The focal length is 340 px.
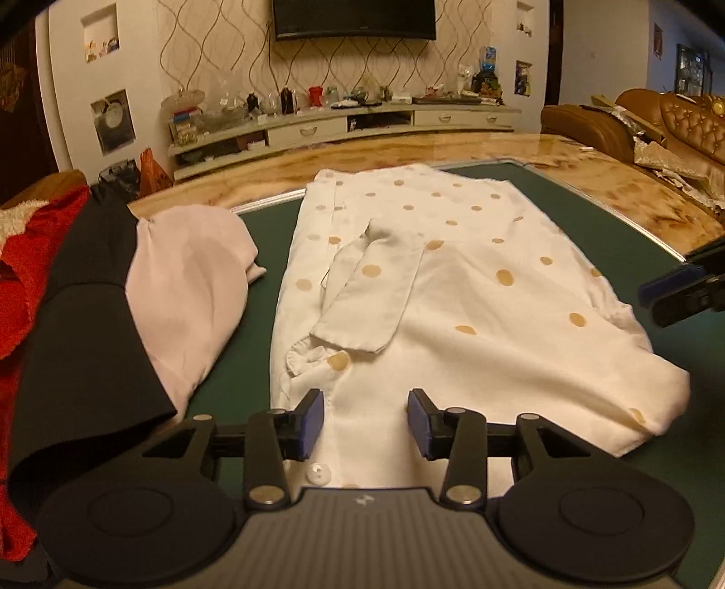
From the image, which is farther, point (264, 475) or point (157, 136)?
point (157, 136)

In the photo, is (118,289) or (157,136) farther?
(157,136)

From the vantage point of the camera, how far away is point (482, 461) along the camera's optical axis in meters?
0.07

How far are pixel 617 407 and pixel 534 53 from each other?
327.4cm

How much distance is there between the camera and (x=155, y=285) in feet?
0.72

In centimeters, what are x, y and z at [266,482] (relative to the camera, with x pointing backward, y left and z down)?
(-6.2, 2.1, 3.6)

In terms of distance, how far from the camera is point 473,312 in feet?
0.60

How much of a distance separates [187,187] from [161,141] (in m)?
1.64

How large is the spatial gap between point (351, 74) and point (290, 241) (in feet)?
6.98

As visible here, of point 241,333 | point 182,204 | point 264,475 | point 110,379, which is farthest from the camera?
point 182,204

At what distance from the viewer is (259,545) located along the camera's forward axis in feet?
0.14

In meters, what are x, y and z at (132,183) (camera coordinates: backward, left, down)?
(-1.536, 1.398, -0.759)

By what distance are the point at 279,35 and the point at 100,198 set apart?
1.94 m

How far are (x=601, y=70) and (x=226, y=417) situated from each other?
409.6 cm

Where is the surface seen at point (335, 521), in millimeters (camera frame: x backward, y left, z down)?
(-52, 6, 38)

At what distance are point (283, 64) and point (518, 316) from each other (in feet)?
7.27

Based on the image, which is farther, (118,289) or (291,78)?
(291,78)

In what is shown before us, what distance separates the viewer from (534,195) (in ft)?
1.34

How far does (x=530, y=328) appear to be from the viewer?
0.17 m

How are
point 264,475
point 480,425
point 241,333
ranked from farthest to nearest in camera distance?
point 241,333 > point 480,425 > point 264,475

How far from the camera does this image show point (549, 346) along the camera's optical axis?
16.4 cm

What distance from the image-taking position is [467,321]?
0.18m

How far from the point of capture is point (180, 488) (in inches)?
2.11
